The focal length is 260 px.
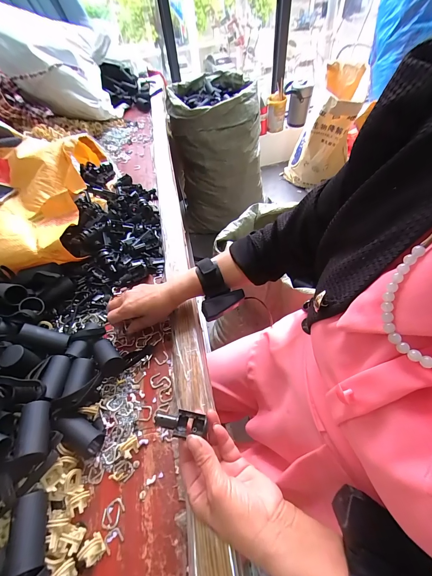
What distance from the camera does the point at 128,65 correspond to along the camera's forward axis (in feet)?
3.268

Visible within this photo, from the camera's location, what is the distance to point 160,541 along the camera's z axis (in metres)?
0.279

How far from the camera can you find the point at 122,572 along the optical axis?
0.878ft

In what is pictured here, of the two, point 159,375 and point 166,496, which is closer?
point 166,496

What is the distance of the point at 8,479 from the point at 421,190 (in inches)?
18.06

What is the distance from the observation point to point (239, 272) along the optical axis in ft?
1.343

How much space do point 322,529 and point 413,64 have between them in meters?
0.361

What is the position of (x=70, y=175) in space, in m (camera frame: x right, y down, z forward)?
(-0.336, -0.260, 0.603)

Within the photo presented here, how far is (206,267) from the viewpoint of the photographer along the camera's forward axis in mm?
397

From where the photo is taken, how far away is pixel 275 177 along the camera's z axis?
1.742 m

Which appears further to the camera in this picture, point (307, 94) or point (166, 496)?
point (307, 94)

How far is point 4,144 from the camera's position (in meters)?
0.646

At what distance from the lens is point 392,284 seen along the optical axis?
0.565ft

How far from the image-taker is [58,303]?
1.458ft

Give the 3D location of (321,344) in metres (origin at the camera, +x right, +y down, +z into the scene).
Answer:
(0.091, 0.048, 0.226)

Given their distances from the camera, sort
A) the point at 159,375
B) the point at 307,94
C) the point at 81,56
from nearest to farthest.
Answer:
the point at 159,375 < the point at 81,56 < the point at 307,94

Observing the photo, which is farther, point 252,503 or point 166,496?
point 166,496

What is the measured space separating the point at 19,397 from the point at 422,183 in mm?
453

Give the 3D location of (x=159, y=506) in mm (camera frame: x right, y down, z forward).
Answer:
(-64, 249, 297)

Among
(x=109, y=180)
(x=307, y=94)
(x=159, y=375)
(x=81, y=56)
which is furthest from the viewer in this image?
(x=307, y=94)

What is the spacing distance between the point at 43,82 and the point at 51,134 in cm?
18.2

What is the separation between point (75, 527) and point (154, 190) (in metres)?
0.630

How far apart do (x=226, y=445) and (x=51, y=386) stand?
0.814ft
